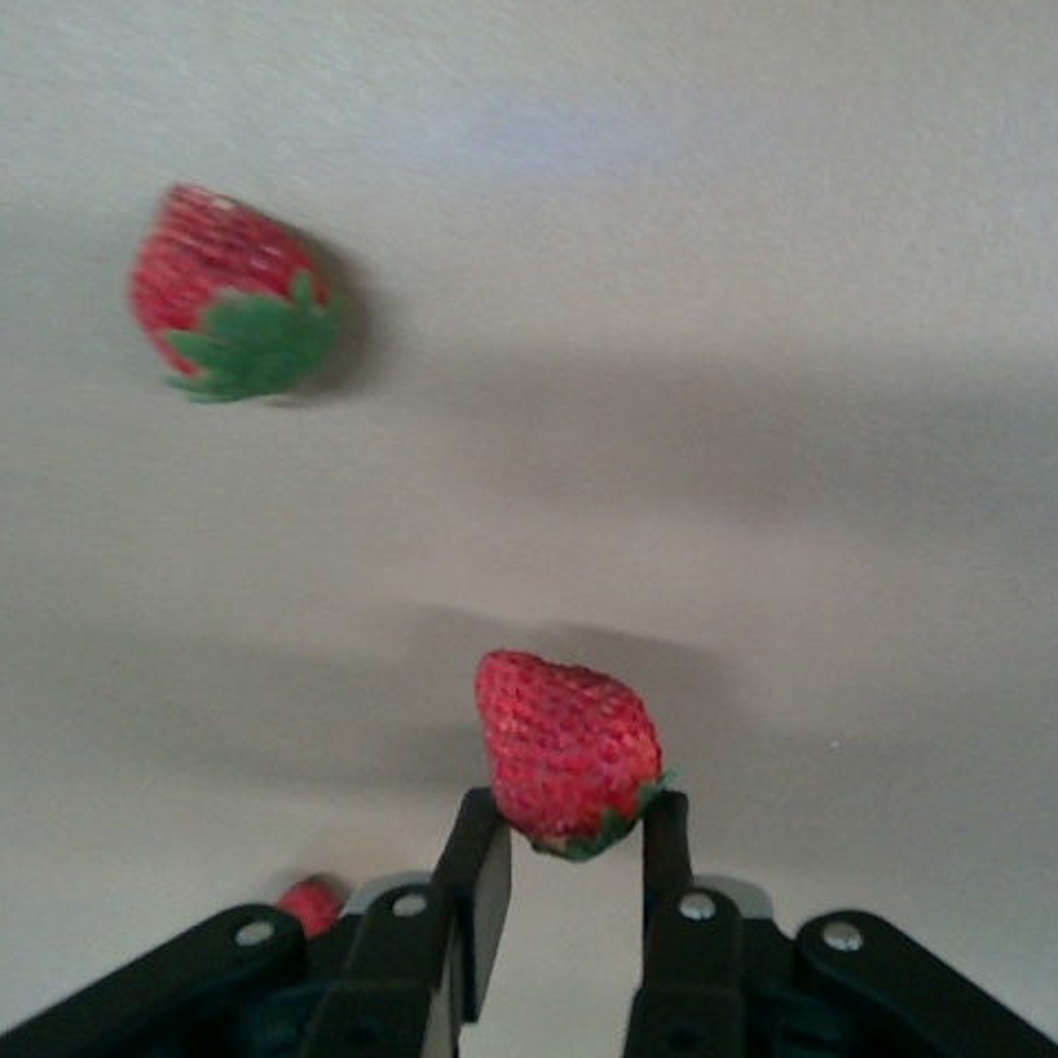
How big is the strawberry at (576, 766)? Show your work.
True span ≈ 3.7 cm
Endpoints: (557, 664), (593, 857)
Apparent span = sqrt((593 - 557)^2 + (857 - 664)^2) = 196 px
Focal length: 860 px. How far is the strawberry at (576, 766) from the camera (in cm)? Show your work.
Distance = focal length * true span / apparent span = 860 * 3.7 / 196 = 16.2 cm
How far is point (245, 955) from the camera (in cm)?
10.5
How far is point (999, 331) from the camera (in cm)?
15.9
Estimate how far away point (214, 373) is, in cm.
14.1
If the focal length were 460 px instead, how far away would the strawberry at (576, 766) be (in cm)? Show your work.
Distance = focal length * true span / apparent span = 460 * 3.7 / 196 = 8.7 cm
